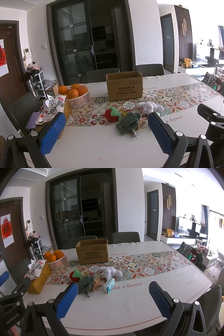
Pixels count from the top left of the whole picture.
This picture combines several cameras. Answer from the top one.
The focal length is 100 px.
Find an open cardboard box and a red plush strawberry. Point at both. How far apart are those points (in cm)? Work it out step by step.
Open cardboard box: at (124, 86), depth: about 61.4 cm
Red plush strawberry: at (111, 115), depth: about 45.5 cm
Difference across the image: about 16.3 cm
Depth difference = 61.4 - 45.5 = 15.9 cm
Distance = sqrt(difference across the image^2 + depth difference^2) = sqrt(16.3^2 + 15.9^2) = 22.8 cm
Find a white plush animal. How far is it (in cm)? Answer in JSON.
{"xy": [148, 108], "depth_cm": 46.4}
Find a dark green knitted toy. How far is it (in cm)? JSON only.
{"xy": [128, 122], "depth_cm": 40.1}
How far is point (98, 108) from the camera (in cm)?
60.5
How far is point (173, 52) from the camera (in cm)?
263.6
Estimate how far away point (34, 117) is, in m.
0.40
